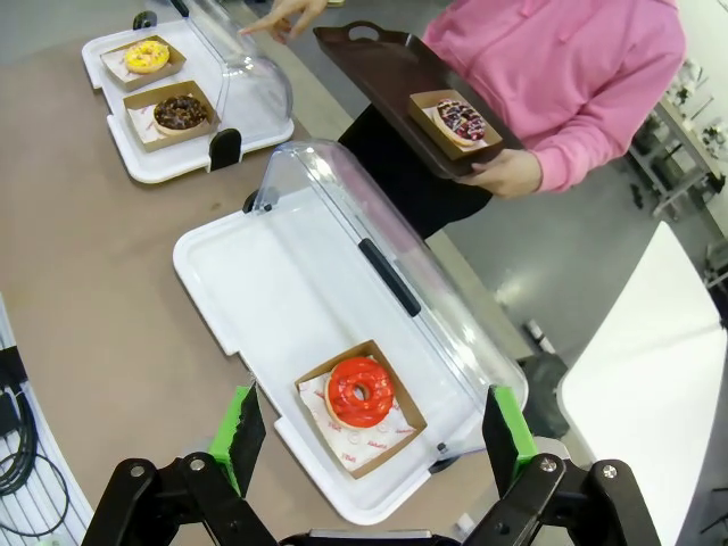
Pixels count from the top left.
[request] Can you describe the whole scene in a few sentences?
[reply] Two white display trays with clear lids sit on a brown surface, holding donuts in small cardboard boxes. A person in a pink hoodie stands nearby with a dark tray carrying another donut. Black gripper jaws with green parts reach in from the bottom edge.
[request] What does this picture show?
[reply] It shows a gripper over a table of boxed donuts in clear-lidded display cases, with a person holding a tray beside it.
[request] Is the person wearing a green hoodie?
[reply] No, the hoodie is pink.
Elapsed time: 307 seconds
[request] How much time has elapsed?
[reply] 307 seconds
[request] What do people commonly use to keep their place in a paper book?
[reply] A bookmark
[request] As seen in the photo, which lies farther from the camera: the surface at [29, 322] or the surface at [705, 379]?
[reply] The surface at [705, 379], I'd say.
